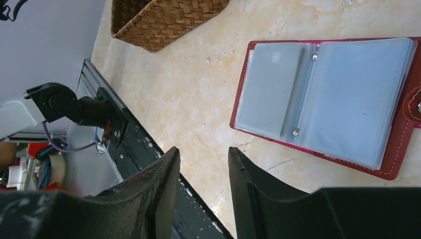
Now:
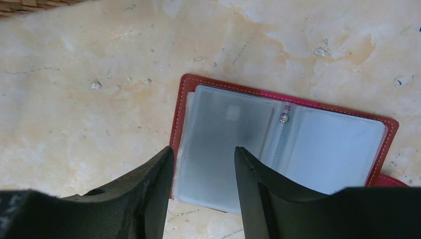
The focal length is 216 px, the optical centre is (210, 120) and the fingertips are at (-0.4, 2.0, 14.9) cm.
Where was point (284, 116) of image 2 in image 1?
[315, 56]
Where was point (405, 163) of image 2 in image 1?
out of view
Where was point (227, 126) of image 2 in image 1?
[271, 67]
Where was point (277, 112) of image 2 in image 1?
[307, 51]
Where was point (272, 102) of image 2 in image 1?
[303, 44]
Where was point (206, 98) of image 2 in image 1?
[259, 51]
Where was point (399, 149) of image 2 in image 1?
out of view
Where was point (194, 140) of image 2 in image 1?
[251, 81]
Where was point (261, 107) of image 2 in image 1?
[294, 48]
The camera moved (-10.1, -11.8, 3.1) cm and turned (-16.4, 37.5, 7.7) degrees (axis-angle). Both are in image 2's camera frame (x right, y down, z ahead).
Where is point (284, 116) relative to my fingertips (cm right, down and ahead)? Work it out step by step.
Match in image 1: (315, 56)
Lens distortion: small
With the camera's turn undone = (315, 56) rotated by (16.4, -37.5, -7.7) degrees = (154, -18)
Parallax in y = -18 - 116 = -134 px
Pixels from centre = -18 - 120 = -138 px
Depth = (focal length × move down - pixels from centre × move ahead) / parallax = (216 × (-11.8) - (-138) × 3.1) / (-134) = (-2548.8 - (-427.8)) / (-134) = -2121 / (-134) = 15.8 cm
Right of the camera = (x - centre x) × depth / focal length = (284 - 210) × 15.8 / 216 = 5.4 cm
Down from the camera = (y - centre y) × depth / focal length = (116 - 120) × 15.8 / 216 = -0.3 cm
Offset = (right, down, depth) - fingertips = (5.4, -0.3, 15.8) - (-0.4, 2.0, 14.9) = (5.8, -2.3, 0.9) cm
Between the fingers? no
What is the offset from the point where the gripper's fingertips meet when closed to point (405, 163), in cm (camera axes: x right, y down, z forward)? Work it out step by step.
Match in image 1: out of view, so can't triangulate
Depth ≈ 15.9 cm
Right of the camera ≈ 14.6 cm
Down from the camera ≈ 3.2 cm
Offset = (right, down, depth) - fingertips = (14.6, 3.2, 15.9) - (-0.4, 2.0, 14.9) = (15.0, 1.2, 1.0) cm
Between the fingers? no
